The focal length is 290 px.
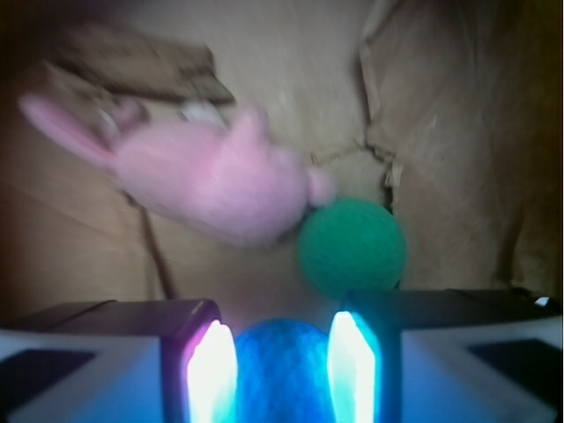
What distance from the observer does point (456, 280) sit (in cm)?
13.3

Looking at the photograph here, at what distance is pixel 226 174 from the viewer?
0.095 meters

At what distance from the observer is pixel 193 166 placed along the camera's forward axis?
0.311 ft

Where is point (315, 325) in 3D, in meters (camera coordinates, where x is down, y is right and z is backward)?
(0.051, 0.022, -0.134)

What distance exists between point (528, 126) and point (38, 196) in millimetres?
210

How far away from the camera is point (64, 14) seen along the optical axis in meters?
0.099

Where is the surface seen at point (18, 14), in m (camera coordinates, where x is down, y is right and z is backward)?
(-0.076, -0.094, -0.094)

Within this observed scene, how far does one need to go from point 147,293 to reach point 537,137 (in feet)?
0.588

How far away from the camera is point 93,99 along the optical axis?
0.103 m

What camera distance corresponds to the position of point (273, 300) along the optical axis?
5.20 inches

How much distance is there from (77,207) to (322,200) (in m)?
0.100

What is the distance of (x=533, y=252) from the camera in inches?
4.46

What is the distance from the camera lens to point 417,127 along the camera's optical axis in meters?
0.119

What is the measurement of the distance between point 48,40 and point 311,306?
153 mm

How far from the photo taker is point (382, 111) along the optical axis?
113mm

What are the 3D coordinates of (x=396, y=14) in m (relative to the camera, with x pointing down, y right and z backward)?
(-0.075, 0.048, -0.102)

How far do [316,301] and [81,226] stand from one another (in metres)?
0.108

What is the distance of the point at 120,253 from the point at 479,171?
0.162 meters
